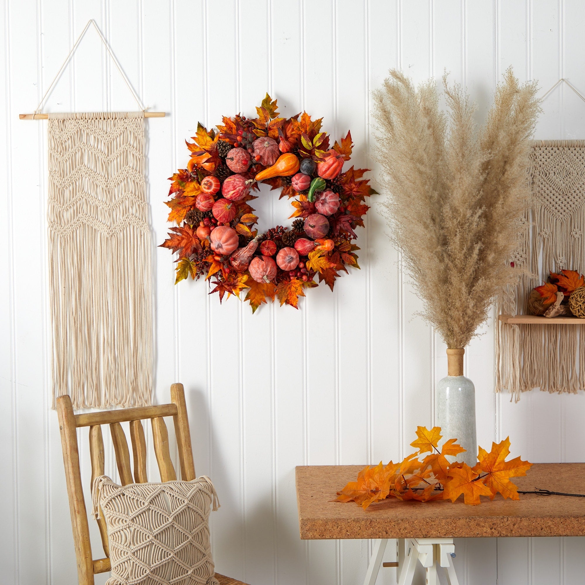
Query: To pick up the ceramic vase located at (x=458, y=407), how wide is it across in feet?
Result: Around 0.3 feet, I'd say.
Query: Tell me how long the ceramic vase located at (x=458, y=407) is, end to end. I need it in feet.
Result: It measures roughly 1.0 feet.
Query: How long is the wooden dowel rod located at (x=46, y=115) physically in feet?
Result: I'd say 1.4 feet.
